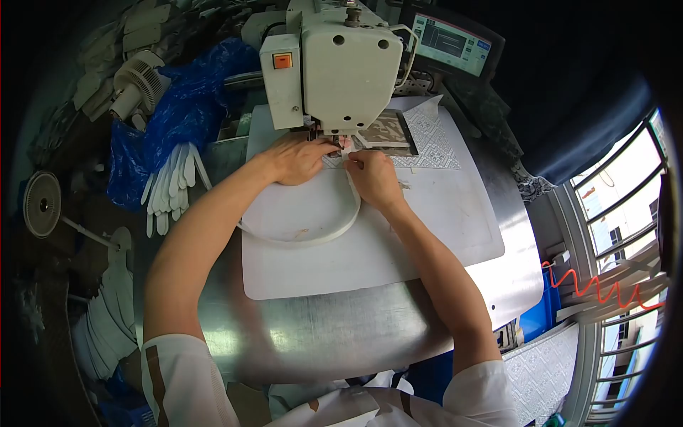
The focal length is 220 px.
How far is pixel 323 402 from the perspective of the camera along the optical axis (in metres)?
0.251

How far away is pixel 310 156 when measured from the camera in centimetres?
35.9

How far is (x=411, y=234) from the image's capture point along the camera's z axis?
0.305 m

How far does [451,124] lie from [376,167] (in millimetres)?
342

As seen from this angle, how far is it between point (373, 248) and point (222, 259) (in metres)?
0.264

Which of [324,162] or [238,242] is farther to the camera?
[324,162]

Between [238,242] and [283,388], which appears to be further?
[283,388]

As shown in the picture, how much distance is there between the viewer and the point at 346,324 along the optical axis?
0.311 meters

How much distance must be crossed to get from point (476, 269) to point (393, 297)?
213mm

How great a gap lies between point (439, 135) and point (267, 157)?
399 mm

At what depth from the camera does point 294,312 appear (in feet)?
1.016

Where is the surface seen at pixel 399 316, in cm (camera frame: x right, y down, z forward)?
(9.0, 15.1, 32.3)

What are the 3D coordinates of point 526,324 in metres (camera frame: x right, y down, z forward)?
(0.520, 0.289, 0.405)

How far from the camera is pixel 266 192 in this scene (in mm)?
361

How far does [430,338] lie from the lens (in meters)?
0.313

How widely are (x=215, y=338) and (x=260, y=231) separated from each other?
0.653ft

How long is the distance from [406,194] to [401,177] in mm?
37

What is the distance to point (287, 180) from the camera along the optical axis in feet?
1.170

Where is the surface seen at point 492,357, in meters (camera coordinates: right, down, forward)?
(0.206, 0.186, 0.205)

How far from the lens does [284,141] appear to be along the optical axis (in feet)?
1.166
